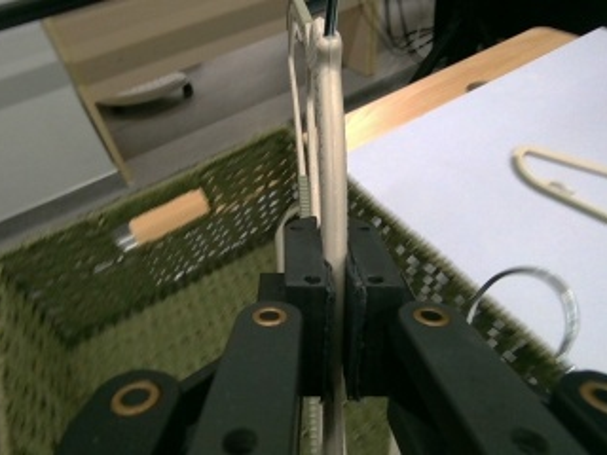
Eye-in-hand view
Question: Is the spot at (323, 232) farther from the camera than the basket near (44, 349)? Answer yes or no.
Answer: no

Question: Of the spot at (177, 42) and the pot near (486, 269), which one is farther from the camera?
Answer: I can't tell, because I don't see any pot.

